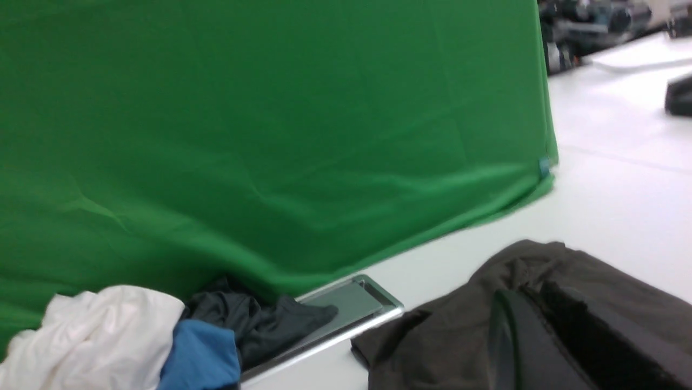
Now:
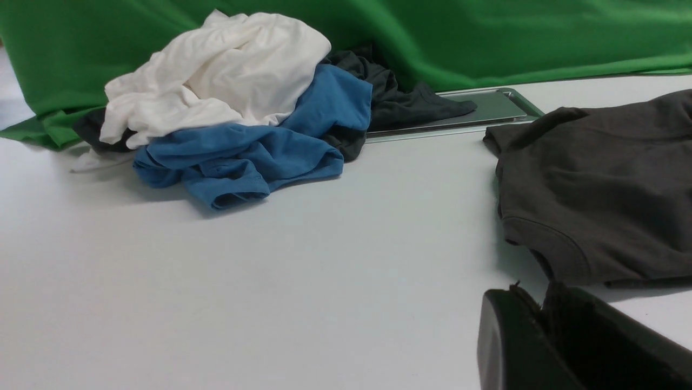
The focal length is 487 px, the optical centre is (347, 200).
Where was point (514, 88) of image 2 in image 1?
[366, 272]
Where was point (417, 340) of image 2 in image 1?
out of view
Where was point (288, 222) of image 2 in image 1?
out of view
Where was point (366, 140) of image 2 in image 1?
[242, 385]
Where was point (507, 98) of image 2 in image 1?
[363, 288]
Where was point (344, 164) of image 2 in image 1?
out of view
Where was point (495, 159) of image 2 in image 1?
[366, 373]
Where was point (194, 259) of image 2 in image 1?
out of view
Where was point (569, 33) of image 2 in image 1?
[396, 214]
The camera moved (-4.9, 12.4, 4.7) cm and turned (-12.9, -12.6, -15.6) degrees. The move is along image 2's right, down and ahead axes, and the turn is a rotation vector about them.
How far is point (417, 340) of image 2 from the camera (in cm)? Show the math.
Same point in image 1: out of view, so can't triangulate
Depth ≈ 31.9 cm
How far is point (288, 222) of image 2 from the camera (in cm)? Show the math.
Same point in image 1: out of view, so can't triangulate
Depth ≈ 43.2 cm
